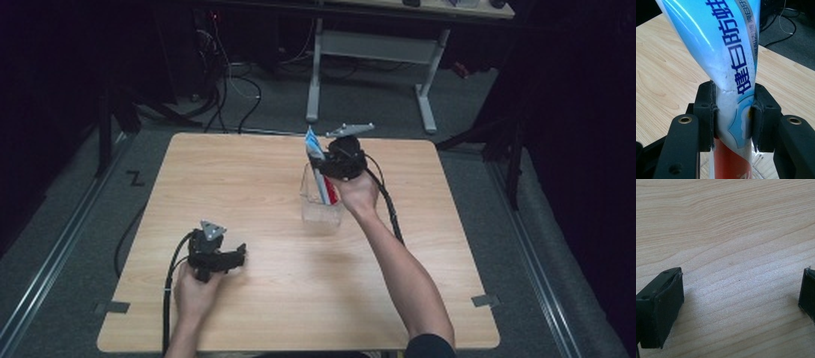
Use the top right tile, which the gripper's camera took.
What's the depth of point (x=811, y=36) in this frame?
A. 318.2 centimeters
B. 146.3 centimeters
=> B
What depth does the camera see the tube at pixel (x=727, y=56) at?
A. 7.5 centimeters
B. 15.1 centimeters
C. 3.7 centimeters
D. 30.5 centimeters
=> A
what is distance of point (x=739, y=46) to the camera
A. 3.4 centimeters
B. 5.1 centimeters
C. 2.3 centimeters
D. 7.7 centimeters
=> D
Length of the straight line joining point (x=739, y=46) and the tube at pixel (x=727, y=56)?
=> 0.8 centimeters
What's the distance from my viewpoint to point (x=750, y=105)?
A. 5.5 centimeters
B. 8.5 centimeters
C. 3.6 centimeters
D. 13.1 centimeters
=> B
